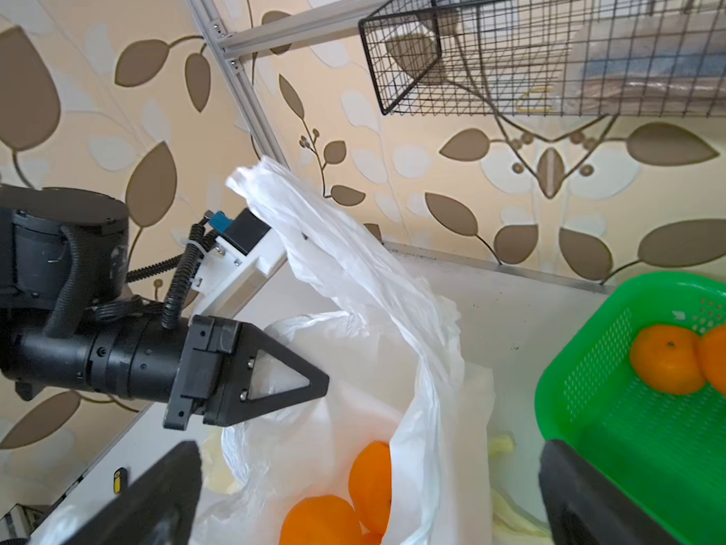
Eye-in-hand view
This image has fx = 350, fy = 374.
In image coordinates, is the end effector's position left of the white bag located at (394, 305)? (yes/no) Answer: yes
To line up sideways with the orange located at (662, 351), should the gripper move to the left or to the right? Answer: right
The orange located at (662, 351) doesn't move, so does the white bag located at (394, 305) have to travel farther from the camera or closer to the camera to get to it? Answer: farther
